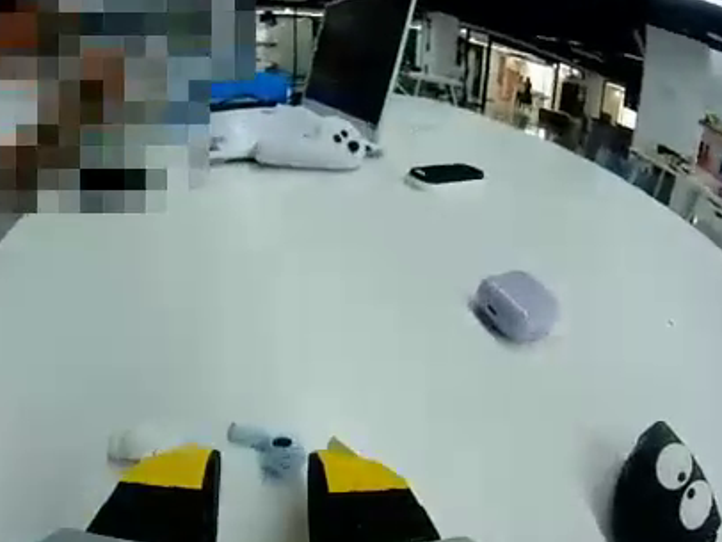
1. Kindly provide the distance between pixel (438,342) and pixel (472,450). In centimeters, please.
Roughly 6.9 cm.
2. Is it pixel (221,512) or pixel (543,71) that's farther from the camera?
Pixel (543,71) is the more distant one.
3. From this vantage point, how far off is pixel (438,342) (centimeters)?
Roughly 20.4 cm.
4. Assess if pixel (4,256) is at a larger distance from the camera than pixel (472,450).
Yep.
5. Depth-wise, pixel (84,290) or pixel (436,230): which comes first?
Closer: pixel (84,290)
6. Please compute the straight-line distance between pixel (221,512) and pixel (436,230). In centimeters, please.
I'd say 27.5 cm.
